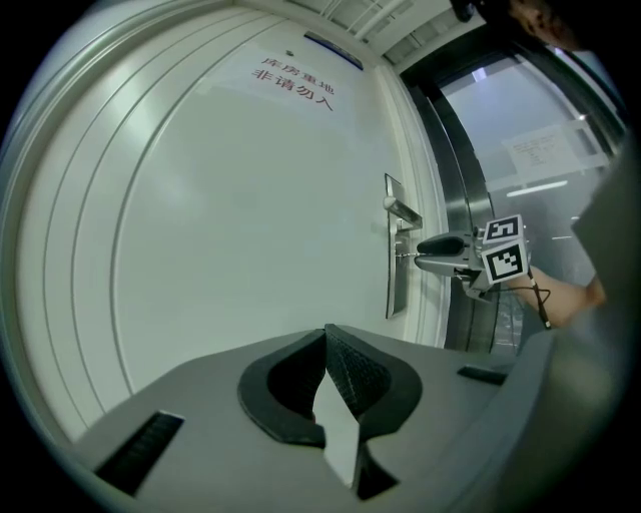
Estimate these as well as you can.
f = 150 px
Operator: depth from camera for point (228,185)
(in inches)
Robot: 6.4 inches.
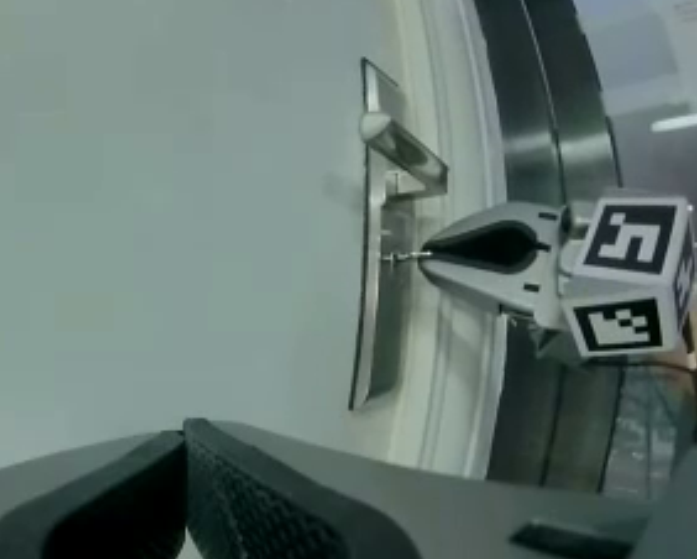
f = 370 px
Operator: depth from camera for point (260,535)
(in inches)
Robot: 3.1 inches.
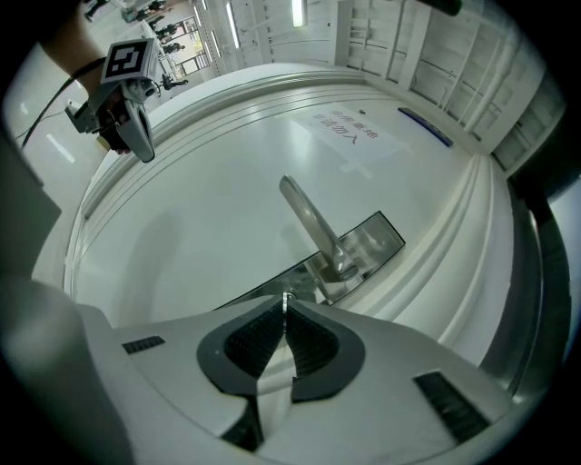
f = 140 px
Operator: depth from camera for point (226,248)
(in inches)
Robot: 8.0 inches.
